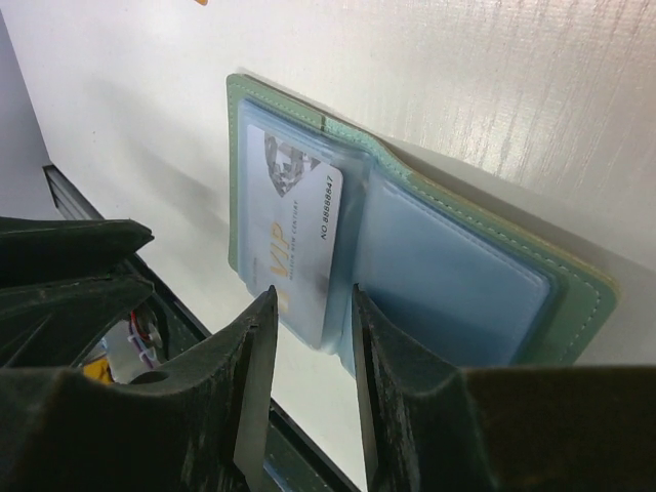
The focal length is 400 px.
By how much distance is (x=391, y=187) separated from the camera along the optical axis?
0.120m

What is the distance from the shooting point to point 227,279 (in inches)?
9.99

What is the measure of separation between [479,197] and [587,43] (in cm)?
4.2

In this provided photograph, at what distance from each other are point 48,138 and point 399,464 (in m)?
0.609

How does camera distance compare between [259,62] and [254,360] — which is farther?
[259,62]

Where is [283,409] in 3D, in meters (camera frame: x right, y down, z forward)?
(-0.031, 0.105, 0.262)

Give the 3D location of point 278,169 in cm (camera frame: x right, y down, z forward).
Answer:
(-2.0, -3.0, 15.3)

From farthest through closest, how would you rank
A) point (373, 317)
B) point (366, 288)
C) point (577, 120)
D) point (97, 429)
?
point (366, 288)
point (373, 317)
point (577, 120)
point (97, 429)

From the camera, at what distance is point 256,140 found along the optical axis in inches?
6.24

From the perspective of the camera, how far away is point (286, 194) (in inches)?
6.04

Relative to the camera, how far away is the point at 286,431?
288 millimetres

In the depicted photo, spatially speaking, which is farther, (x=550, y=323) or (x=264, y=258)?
(x=264, y=258)

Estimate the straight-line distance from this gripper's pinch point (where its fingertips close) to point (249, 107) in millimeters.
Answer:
81

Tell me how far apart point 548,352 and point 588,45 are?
0.071 m

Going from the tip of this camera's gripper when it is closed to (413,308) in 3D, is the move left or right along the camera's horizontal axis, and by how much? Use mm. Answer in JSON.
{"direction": "right", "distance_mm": 32}

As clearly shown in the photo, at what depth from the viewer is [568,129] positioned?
0.090m

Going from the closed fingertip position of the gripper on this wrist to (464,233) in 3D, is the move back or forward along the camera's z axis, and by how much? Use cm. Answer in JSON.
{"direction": "back", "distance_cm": 4.4}

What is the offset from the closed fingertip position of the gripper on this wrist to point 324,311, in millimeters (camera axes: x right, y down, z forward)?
(3, 6, 15)

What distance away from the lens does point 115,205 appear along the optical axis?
1.266 ft

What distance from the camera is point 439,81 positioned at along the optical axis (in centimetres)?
10.8

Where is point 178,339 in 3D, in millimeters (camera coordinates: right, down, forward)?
(-147, 89, 388)

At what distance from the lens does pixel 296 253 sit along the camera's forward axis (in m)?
0.163

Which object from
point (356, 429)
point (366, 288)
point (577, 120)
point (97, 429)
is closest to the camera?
point (97, 429)

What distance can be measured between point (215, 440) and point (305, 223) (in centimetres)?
9.3

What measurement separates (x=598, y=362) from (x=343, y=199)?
85 millimetres

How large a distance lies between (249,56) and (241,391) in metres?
0.132

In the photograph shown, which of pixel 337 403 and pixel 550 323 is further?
pixel 337 403
